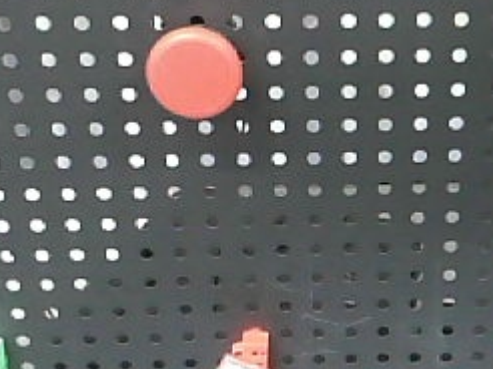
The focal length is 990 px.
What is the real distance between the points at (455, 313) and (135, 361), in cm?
15.9
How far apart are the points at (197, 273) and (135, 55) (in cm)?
10.9
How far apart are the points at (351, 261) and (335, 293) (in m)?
0.02
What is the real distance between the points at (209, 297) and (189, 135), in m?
0.08
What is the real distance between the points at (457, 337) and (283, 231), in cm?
10.2
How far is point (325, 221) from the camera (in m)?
0.46
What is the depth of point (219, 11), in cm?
41.0
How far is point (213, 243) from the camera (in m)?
0.46
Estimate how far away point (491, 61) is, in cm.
42.2
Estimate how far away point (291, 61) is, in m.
0.42
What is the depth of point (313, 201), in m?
0.45
